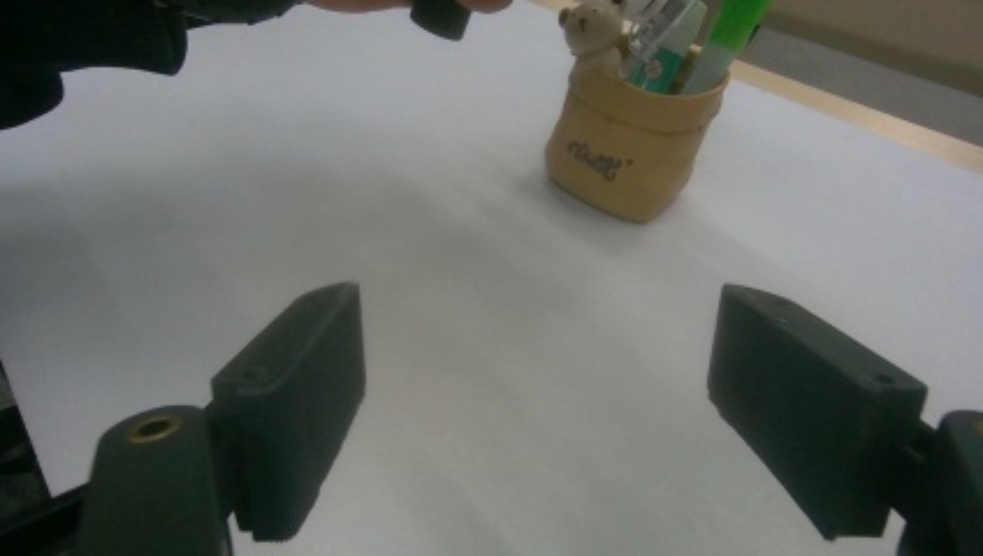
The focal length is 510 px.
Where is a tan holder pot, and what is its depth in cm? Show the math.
Pixel: (622, 147)
Edge pixels: (563, 104), (694, 157)
Size in the image = sqrt((694 - 563)^2 + (157 - 104)^2) = 141 px
True size: about 7.4 cm
Distance from the camera = focal length * true size / size in the image = 510 * 7.4 / 141 = 26.8 cm
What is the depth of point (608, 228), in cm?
28.3
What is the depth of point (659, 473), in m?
0.186
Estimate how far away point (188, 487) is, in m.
0.052
